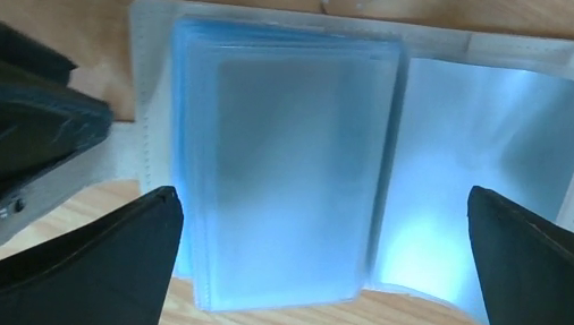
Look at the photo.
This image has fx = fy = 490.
Report the depth value at pixel 465,78.
A: 0.037 metres
B: 0.148 metres
C: 0.074 metres

B

Farther one, pixel 404,204 or pixel 92,224?
A: pixel 92,224
B: pixel 404,204

B

Estimate the camera's range to pixel 508,204.
A: 0.026 metres
B: 0.121 metres
C: 0.056 metres

B

Would pixel 241,156 be more than 0.2 metres from the camera in this shot?
A: No
B: Yes

A

Let me know the depth of pixel 438,92.
A: 0.059 metres
B: 0.240 metres
C: 0.094 metres
D: 0.150 metres

D

distance from pixel 298,26 to pixel 438,92?
A: 0.026 metres
B: 0.014 metres
C: 0.048 metres
D: 0.090 metres

C

please estimate depth for pixel 298,26
A: 0.146 metres
B: 0.071 metres

A

